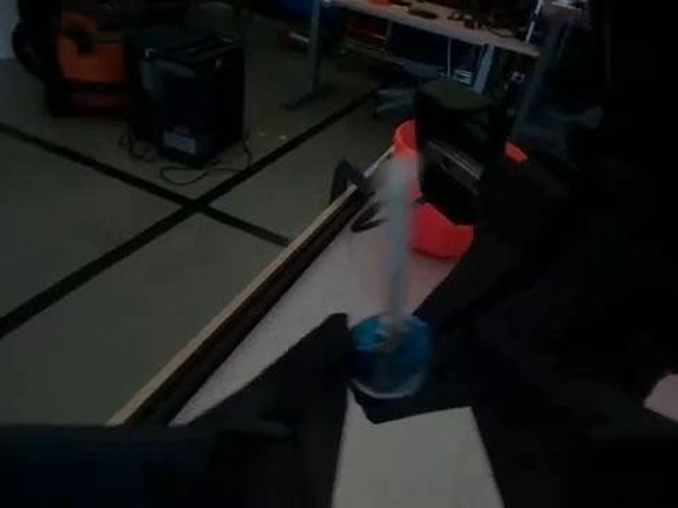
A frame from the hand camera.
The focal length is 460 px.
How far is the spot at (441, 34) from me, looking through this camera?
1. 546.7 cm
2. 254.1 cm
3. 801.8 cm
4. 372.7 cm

2.

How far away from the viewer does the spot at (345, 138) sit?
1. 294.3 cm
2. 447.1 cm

1.

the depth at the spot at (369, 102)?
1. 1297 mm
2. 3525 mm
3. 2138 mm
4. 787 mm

2.

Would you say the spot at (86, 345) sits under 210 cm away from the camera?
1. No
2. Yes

2.

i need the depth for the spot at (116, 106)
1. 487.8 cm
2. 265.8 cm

2.

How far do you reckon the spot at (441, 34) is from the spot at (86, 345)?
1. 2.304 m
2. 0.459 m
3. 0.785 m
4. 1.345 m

1.

